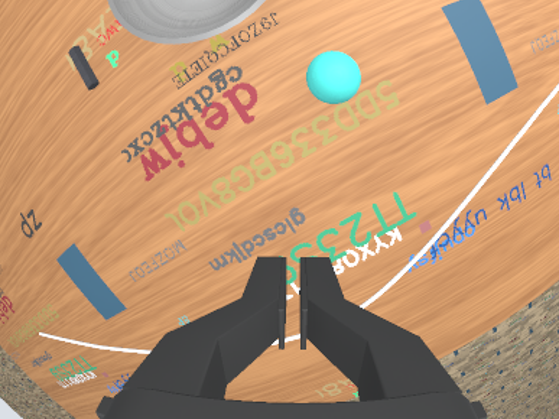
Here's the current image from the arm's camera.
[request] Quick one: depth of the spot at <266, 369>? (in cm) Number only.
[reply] 21.9
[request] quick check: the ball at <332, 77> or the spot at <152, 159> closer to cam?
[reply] ball at <332, 77>
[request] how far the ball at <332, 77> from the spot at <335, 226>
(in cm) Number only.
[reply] 8.6
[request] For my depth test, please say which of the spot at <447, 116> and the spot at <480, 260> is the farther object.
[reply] spot at <480, 260>
